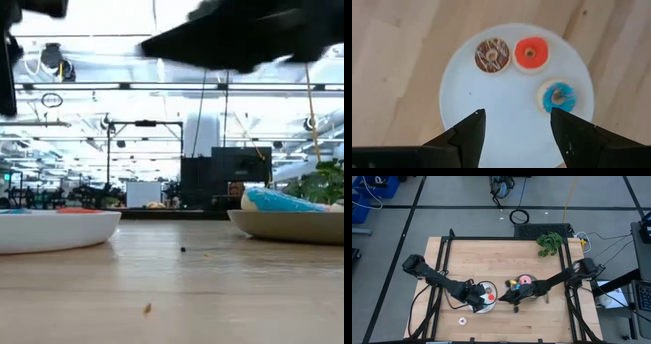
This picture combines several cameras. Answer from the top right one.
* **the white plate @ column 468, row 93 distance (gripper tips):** 0.122m
